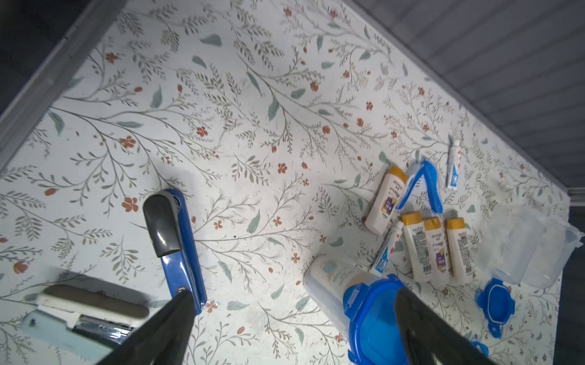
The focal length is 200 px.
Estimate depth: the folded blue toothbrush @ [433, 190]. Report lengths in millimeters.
I'd estimate 413 mm.
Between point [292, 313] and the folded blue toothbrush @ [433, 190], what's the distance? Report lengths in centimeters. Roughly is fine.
They're about 35 cm apart.
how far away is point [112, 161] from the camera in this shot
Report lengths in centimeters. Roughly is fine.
It's roughly 26 cm from the lens.
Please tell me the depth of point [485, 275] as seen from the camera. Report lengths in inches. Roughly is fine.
It's roughly 18 in from the lens.
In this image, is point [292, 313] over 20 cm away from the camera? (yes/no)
yes
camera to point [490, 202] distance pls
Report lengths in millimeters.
Its depth is about 483 mm.
